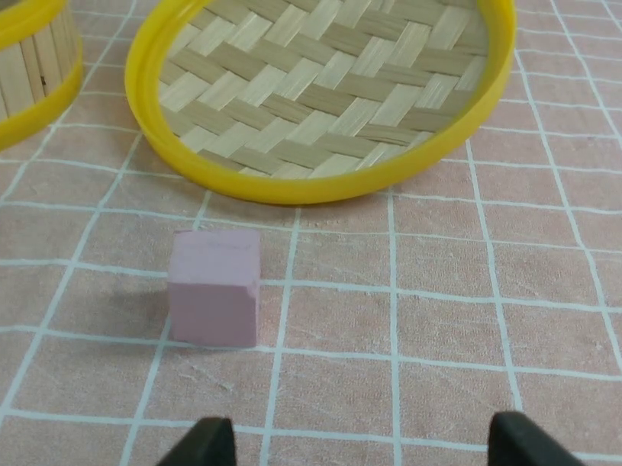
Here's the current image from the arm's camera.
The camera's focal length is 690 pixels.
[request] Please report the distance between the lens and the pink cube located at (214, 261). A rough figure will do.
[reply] 27 centimeters.
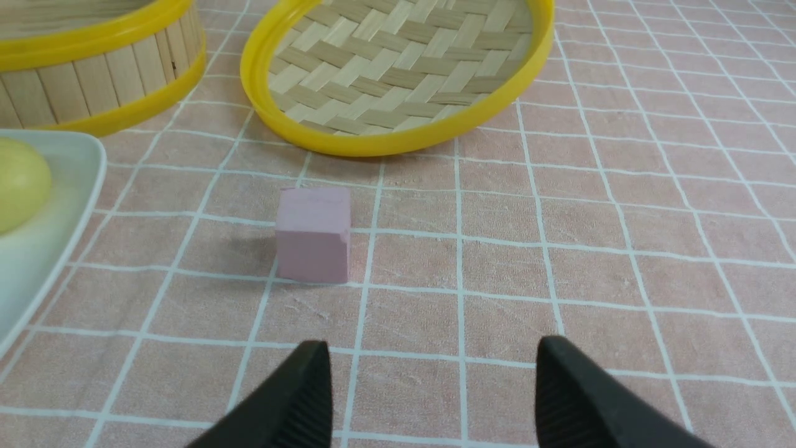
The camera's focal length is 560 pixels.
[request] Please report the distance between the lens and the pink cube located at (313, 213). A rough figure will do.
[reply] 27 centimeters.
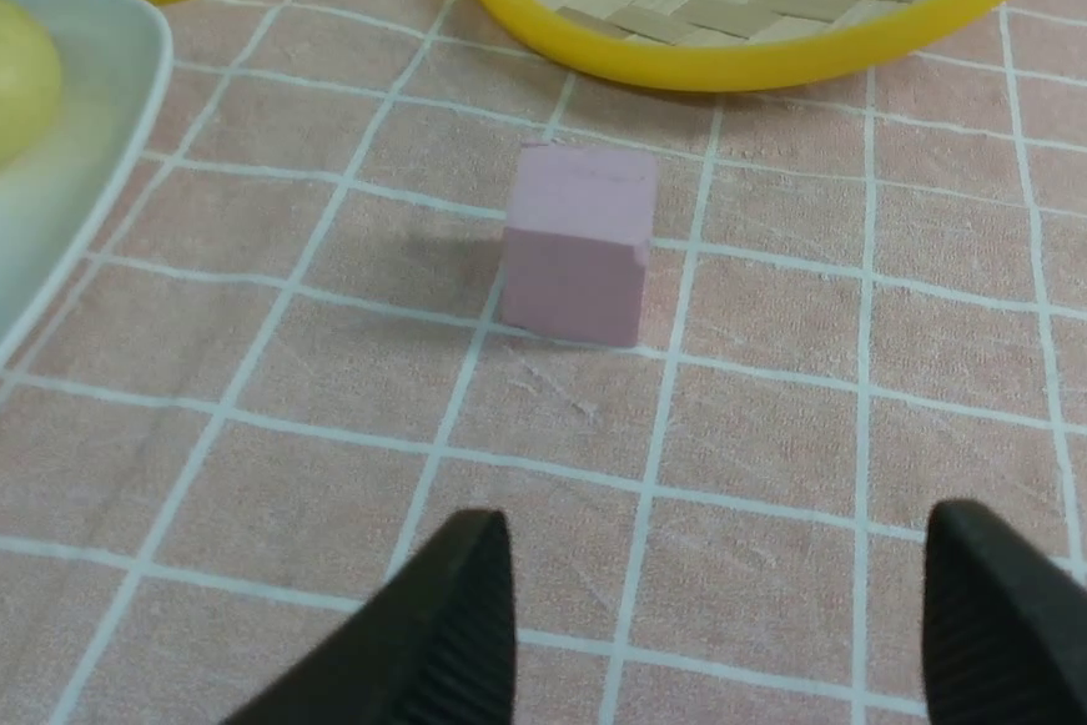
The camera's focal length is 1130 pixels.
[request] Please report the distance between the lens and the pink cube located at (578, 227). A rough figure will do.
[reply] 26 centimeters.
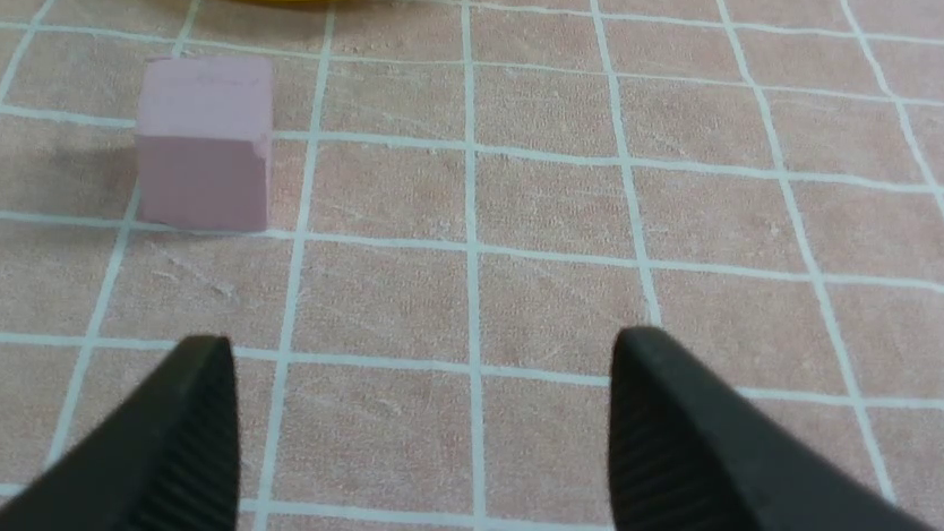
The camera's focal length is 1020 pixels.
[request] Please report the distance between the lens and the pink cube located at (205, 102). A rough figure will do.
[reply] 27 centimeters.
